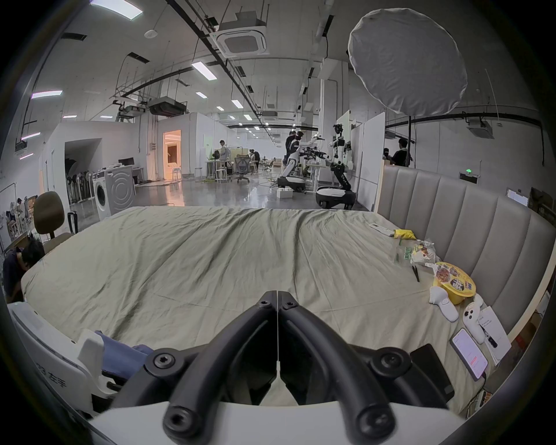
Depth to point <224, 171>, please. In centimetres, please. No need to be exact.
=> 546 cm
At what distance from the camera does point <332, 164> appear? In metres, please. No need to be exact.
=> 2.64 m
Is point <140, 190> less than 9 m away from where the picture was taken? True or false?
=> true
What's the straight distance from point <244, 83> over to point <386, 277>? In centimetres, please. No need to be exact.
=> 863 cm
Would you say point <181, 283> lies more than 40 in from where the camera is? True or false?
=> false
